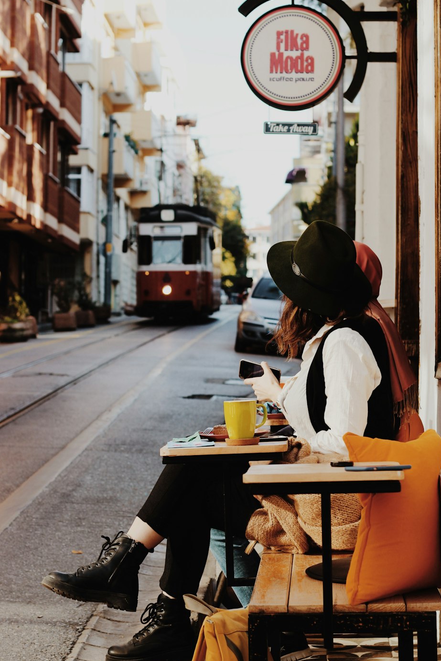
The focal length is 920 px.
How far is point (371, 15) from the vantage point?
6.50m

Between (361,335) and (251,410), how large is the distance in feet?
1.54

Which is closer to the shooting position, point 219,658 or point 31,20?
point 219,658

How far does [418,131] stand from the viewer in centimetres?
471

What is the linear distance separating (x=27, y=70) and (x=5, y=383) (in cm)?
1528

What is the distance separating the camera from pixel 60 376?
1336 centimetres

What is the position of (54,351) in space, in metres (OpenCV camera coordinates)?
(-3.17, 0.40, 17.55)

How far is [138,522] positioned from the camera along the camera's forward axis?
362 cm

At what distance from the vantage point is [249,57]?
701 cm

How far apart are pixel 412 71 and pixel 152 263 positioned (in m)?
21.4

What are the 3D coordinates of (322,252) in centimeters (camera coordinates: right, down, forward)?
(36, -27, 323)

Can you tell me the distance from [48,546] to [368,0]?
6.46 meters

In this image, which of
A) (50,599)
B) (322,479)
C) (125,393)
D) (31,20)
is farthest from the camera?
(31,20)

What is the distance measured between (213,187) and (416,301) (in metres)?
74.7

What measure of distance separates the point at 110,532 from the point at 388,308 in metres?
3.27

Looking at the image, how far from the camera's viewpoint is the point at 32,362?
50.6ft

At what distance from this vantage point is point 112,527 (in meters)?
5.79

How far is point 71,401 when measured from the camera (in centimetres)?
1100

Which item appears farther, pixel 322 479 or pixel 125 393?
pixel 125 393

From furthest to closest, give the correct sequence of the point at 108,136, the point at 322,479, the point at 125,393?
the point at 108,136
the point at 125,393
the point at 322,479

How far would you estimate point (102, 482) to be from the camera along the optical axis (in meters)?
7.00

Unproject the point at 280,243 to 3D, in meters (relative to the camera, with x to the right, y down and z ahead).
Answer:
(0.24, -0.35, 3.69)

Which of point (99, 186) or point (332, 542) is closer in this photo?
point (332, 542)
